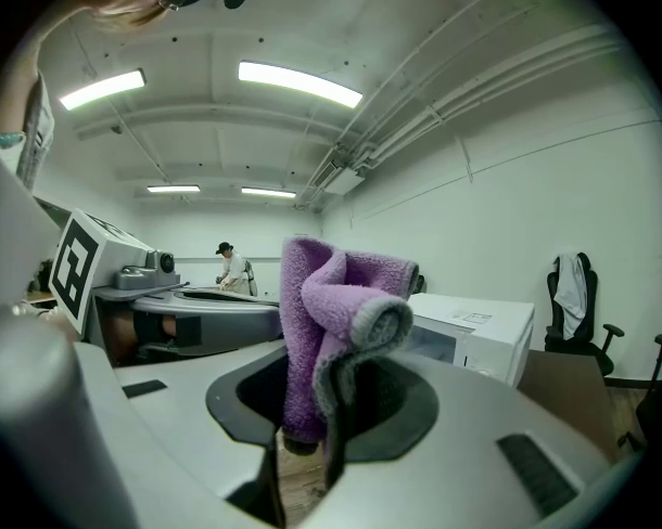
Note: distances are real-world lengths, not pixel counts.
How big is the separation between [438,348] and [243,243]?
483.8 cm

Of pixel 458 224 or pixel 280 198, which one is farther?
pixel 280 198

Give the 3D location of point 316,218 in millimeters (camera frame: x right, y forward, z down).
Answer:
(-482, 5274, -1521)

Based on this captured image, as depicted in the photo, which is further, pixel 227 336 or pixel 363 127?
pixel 363 127

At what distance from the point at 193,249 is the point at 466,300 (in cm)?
532.0

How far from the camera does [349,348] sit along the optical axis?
59 mm

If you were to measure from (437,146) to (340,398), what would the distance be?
2865mm

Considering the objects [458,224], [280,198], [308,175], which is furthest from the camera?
[280,198]

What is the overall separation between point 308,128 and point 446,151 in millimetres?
2157

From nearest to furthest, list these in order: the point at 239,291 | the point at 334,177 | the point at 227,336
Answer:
the point at 227,336 → the point at 239,291 → the point at 334,177

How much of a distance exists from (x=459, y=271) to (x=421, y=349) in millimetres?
1669

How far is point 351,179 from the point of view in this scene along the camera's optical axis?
3.047 meters

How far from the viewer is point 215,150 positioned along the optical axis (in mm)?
2408

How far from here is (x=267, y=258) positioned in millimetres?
4624

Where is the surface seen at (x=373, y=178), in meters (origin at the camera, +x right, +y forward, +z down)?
(0.880, 3.067, -1.761)

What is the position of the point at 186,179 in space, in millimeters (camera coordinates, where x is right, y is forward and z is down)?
(-3226, 2676, -1884)

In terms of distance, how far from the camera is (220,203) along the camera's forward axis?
397.9cm

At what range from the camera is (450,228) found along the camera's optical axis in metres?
1.787

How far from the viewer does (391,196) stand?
2.698 m

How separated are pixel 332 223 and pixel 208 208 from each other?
11.856ft

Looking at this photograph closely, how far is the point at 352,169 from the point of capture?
8.978ft

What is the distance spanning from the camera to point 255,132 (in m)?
2.230
